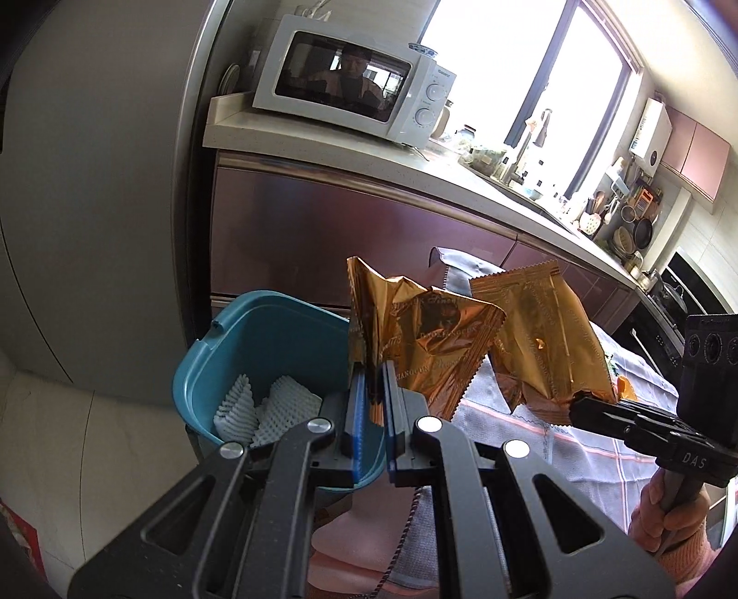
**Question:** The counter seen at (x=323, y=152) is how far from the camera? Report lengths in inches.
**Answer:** about 17 in

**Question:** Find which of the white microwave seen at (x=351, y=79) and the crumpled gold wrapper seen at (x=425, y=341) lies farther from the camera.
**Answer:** the white microwave

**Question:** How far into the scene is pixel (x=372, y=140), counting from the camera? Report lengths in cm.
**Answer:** about 61 cm

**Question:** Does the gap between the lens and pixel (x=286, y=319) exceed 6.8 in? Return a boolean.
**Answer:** true

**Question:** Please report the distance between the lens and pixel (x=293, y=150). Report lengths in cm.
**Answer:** about 42 cm

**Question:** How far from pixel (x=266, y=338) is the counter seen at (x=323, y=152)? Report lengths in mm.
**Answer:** about 317 mm

